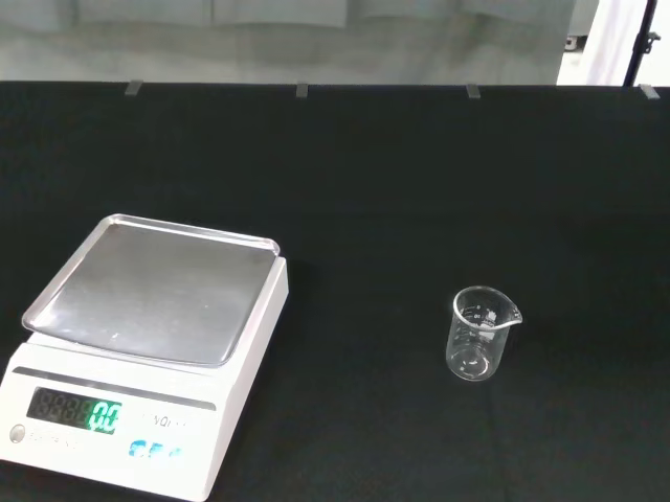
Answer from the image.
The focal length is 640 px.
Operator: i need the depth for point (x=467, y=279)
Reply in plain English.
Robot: Somewhere near 70 cm.
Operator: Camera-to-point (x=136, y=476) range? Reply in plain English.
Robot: It's 50 cm away.
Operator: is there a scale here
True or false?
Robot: true
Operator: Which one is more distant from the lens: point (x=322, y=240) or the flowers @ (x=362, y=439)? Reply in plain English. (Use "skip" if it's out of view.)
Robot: skip
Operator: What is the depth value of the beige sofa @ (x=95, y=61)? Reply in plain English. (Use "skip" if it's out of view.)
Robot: skip
